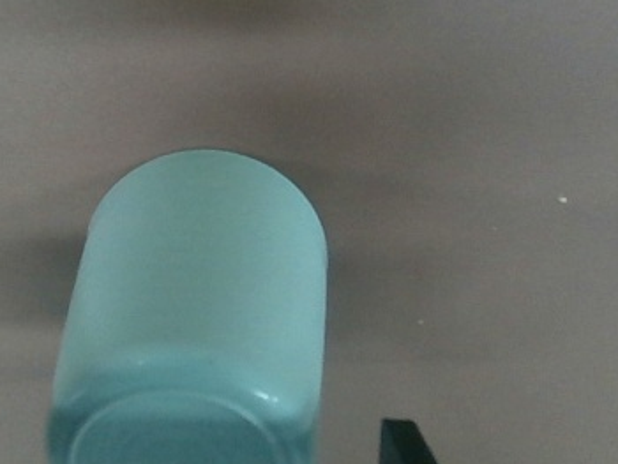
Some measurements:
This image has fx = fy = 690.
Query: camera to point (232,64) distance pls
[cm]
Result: 18 cm.
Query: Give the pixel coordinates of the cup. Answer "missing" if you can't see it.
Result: (193,344)
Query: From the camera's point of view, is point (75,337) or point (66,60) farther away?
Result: Point (66,60).
